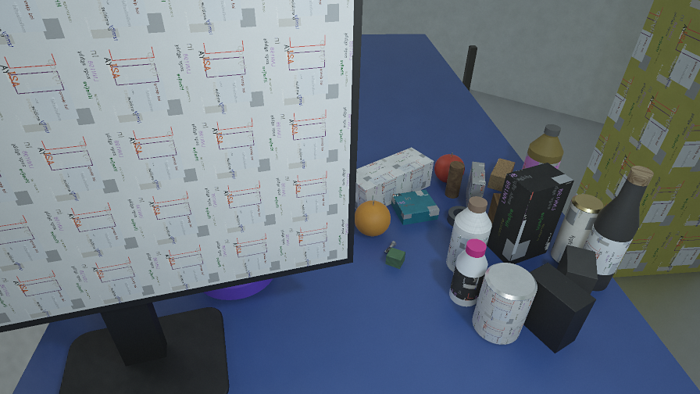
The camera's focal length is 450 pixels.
Question: Is the cylinder near 454,179 in front of the can near 576,223, as seen from the camera? Answer yes or no.
Answer: no

Question: When you look at this photo, can you tell me which of the two, point 12,74 or the bottle near 617,225, is positioned farther away from the camera that took it?
Answer: the bottle near 617,225

Question: Which is closer to the camera if you compare the box near 528,213 and point 124,372?
Answer: point 124,372

